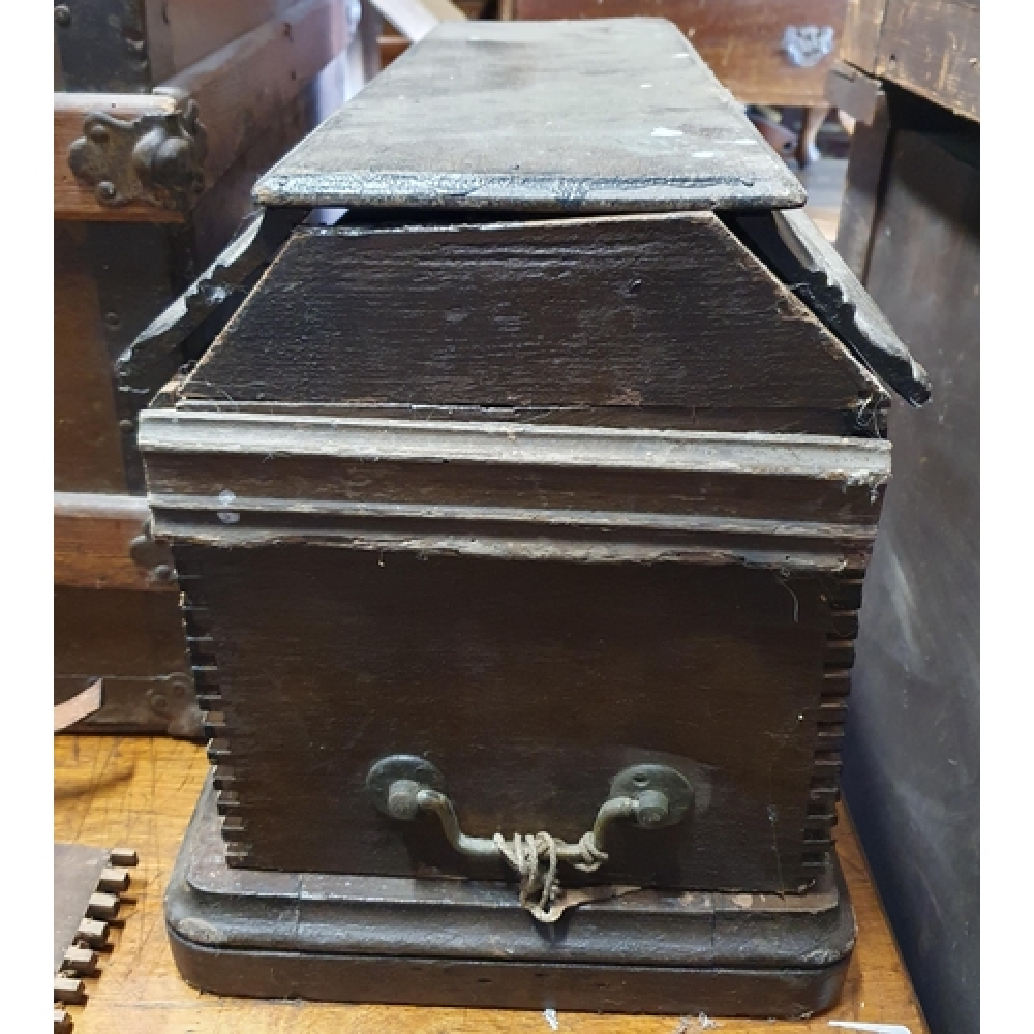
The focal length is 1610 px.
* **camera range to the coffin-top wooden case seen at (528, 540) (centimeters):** 53
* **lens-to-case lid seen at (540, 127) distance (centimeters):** 57
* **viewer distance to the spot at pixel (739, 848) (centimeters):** 59
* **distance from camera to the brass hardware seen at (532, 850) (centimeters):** 58
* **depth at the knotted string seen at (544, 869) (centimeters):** 58
